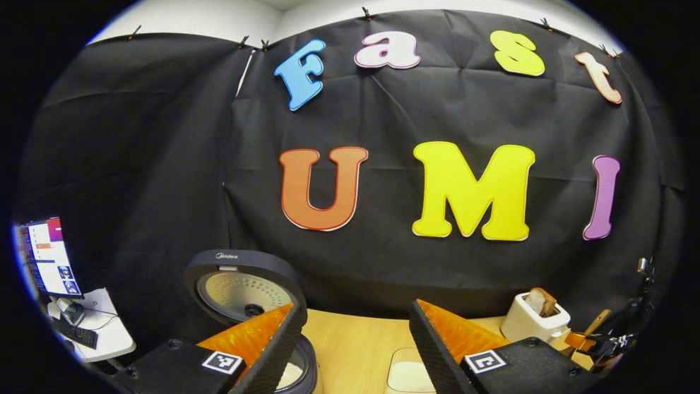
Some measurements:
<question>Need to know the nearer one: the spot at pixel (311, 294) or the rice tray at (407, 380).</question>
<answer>The rice tray at (407, 380) is the nearer one.</answer>
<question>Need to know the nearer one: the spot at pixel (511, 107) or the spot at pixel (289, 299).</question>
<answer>The spot at pixel (289, 299) is the nearer one.</answer>
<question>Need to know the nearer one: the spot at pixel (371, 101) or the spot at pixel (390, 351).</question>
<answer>The spot at pixel (390, 351) is the nearer one.</answer>
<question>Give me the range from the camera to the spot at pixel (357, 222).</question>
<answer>64.6 centimetres.</answer>
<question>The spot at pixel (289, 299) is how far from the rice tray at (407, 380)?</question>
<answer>roughly 32.7 centimetres</answer>
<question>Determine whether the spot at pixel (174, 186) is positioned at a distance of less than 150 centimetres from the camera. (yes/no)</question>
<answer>yes</answer>
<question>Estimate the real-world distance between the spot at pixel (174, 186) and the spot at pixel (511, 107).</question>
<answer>About 115.9 centimetres apart.</answer>
